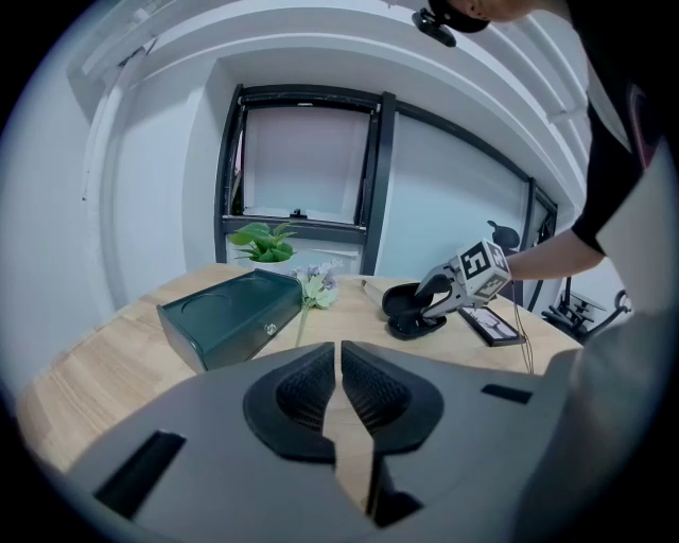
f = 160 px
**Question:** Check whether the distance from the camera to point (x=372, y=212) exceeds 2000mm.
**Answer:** no

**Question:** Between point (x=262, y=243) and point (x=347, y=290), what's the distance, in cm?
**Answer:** 29.6

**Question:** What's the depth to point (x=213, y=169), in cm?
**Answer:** 64.9

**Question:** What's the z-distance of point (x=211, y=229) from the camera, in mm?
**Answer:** 747

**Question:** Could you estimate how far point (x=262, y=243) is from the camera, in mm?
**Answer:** 383

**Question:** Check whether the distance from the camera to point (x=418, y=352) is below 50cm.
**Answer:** yes

